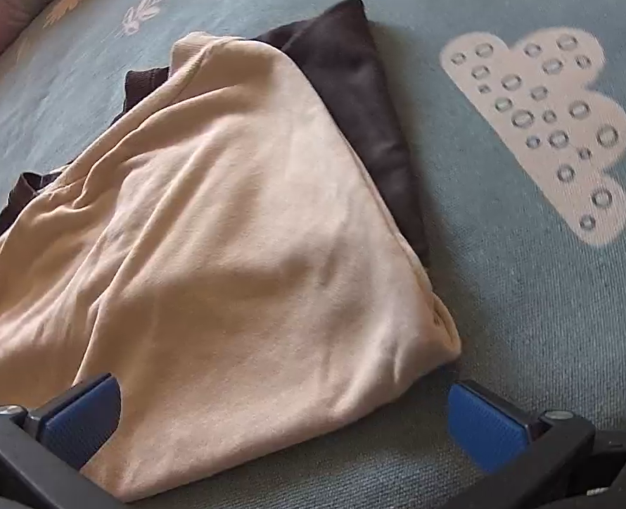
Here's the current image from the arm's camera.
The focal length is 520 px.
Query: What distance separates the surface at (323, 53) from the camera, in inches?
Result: 10.5 inches
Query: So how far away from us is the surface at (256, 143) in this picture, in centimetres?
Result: 26.2 centimetres
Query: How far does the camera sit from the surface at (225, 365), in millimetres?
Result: 210 millimetres
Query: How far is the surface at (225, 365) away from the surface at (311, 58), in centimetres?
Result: 16.9 centimetres
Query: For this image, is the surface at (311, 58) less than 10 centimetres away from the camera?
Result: no
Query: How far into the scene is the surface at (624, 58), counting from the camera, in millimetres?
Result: 184 millimetres
